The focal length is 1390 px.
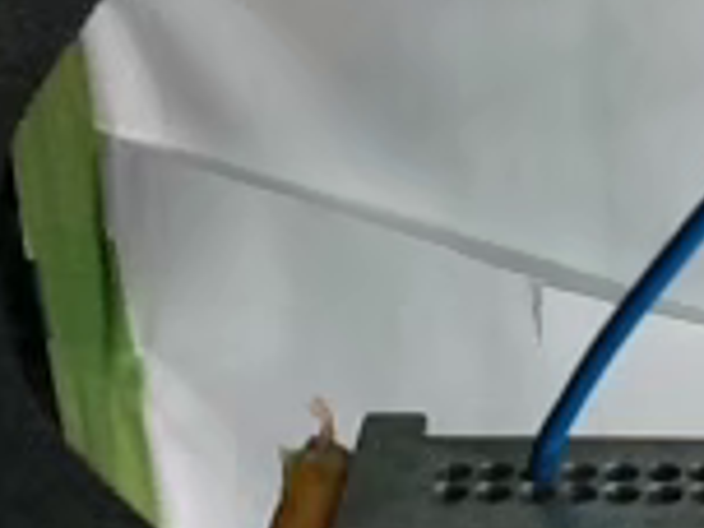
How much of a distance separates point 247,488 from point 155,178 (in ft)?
0.463

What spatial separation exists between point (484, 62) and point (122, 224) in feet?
0.624

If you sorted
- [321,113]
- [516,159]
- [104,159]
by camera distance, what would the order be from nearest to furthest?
[516,159] → [321,113] → [104,159]

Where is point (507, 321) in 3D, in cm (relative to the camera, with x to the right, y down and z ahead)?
(5.6, 2.1, 50.6)

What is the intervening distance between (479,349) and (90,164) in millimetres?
182

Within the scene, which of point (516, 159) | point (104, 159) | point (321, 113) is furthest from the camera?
point (104, 159)

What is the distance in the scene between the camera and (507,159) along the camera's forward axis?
47.9 centimetres

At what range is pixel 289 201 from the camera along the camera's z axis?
21.25 inches

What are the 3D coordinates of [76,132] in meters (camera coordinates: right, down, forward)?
(-0.109, -0.053, 0.585)

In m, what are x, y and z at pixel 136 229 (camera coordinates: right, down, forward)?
(-0.086, -0.014, 0.588)

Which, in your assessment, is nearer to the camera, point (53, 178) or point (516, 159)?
point (516, 159)

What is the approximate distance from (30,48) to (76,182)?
86 mm

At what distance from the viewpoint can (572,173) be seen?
46.7cm

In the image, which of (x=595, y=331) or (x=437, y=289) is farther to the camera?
(x=437, y=289)

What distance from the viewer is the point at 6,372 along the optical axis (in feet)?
2.105

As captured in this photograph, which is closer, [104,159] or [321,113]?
[321,113]

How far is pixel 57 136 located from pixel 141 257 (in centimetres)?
5.8

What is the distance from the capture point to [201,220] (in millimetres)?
568

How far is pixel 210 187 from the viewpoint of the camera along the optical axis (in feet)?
1.832

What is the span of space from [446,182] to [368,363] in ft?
0.296

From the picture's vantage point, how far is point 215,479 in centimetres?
62.2

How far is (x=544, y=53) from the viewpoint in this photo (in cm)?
45.6

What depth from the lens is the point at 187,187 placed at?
1.855ft
